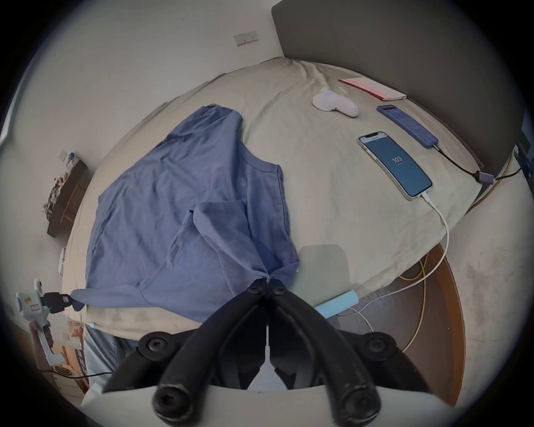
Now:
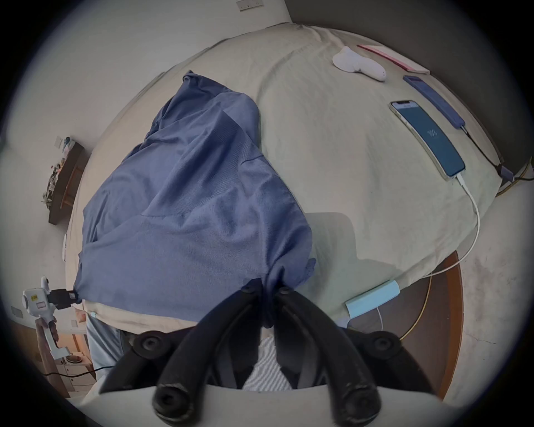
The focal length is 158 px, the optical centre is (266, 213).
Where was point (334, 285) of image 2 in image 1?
[299, 293]
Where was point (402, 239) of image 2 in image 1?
[360, 255]
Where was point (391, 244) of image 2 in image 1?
[348, 259]
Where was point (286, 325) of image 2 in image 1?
on the gripper
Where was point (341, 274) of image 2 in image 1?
[305, 285]
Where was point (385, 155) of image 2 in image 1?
[346, 187]
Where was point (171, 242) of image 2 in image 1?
[172, 260]
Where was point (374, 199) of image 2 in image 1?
[333, 224]
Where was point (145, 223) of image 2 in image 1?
[149, 244]
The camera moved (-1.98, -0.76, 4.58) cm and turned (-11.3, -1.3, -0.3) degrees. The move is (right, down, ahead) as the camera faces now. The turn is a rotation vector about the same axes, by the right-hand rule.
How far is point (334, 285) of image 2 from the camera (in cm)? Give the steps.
In image 1: (299, 293)
Lens distortion: too large to triangulate
Estimated depth ≈ 11.8 cm
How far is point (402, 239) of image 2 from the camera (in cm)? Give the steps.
In image 1: (360, 255)
Lens distortion: too large to triangulate
Estimated depth ≈ 11.1 cm
